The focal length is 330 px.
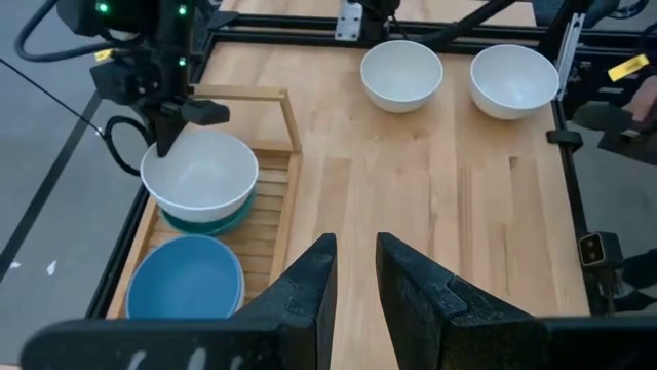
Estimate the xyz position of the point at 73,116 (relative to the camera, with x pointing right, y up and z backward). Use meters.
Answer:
(-1.394, 0.385, -1.776)

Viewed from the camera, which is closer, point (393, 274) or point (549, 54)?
point (393, 274)

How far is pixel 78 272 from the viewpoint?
1389 mm

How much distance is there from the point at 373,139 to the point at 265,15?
1.350 feet

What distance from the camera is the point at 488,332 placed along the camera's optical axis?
45mm

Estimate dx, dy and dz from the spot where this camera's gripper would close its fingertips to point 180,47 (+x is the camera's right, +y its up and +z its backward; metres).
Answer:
(-0.187, 0.183, -0.277)

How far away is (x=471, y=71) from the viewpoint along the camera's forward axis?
1.949 feet

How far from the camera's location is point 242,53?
746mm

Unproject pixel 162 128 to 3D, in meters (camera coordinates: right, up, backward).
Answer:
(-0.224, 0.078, -0.439)

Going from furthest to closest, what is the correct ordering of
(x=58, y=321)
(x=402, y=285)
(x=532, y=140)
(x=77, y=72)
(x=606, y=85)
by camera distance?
(x=77, y=72) > (x=58, y=321) > (x=606, y=85) > (x=532, y=140) > (x=402, y=285)

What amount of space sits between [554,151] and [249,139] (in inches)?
22.22

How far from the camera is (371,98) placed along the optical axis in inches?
24.15

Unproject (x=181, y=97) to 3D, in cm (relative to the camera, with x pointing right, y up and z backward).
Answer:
(-18.7, 11.3, -41.1)

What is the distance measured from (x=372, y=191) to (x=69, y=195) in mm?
1637

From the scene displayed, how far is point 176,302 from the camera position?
1.557ft

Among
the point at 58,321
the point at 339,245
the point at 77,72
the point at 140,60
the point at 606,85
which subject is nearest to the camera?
the point at 140,60

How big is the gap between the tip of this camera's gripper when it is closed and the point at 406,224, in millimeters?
459

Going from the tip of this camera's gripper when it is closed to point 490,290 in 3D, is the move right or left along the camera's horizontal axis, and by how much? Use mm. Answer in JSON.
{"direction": "right", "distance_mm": 230}

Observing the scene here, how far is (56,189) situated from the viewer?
1576 millimetres

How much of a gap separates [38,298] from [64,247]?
0.22m

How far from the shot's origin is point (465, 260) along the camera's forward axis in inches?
20.51

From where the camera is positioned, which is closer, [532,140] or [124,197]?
[532,140]

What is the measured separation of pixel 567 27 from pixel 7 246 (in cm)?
213.1

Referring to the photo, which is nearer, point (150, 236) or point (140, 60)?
point (140, 60)

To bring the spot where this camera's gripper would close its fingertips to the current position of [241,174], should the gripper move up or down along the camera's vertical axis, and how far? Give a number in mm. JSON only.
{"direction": "up", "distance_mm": 40}

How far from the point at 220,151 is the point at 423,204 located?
1.124 feet

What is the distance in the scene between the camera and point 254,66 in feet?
2.39
